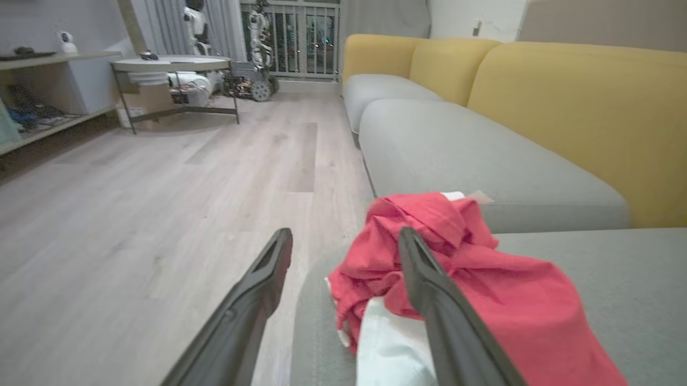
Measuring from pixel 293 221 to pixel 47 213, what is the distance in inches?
40.28

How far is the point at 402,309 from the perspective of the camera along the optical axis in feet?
0.802

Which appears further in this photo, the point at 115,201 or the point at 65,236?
the point at 115,201

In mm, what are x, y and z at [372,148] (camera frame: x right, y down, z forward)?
(134, -203, 1224)

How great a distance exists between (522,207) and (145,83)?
2365 millimetres

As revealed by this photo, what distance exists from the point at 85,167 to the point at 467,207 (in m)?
1.931

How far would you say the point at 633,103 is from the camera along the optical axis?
2.214 ft

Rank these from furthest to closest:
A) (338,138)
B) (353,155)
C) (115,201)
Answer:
(338,138), (353,155), (115,201)

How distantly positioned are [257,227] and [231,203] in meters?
0.221

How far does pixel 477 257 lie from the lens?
0.833ft

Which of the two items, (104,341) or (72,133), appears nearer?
(104,341)

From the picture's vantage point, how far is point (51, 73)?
4.999 ft

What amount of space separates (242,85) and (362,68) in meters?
1.368

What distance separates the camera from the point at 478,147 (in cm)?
85.9

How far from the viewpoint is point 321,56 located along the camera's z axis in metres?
3.582

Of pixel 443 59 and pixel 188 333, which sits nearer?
pixel 188 333

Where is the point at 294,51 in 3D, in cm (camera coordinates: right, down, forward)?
(-63.6, -187.7, 354.7)

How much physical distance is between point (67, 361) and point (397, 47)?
9.434 ft

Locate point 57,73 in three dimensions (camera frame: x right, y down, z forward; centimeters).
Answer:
(-171.5, -72.2, 152.6)

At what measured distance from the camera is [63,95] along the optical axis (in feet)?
5.219

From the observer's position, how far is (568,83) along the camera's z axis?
883mm

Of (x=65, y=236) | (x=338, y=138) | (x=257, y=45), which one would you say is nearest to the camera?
(x=65, y=236)

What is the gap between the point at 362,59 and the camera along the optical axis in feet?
8.532
